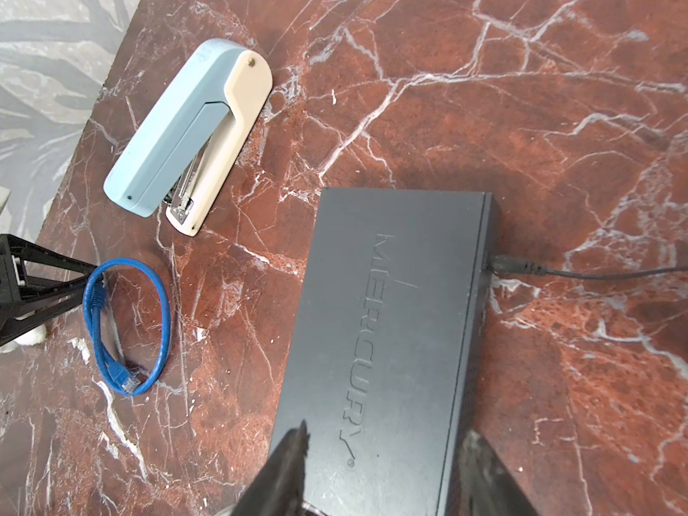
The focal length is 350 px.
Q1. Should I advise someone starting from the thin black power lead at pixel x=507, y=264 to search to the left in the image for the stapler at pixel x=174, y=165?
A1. yes

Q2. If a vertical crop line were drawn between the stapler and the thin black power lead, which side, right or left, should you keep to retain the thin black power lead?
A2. right

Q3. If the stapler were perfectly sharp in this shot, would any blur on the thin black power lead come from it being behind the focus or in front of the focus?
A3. in front of the focus

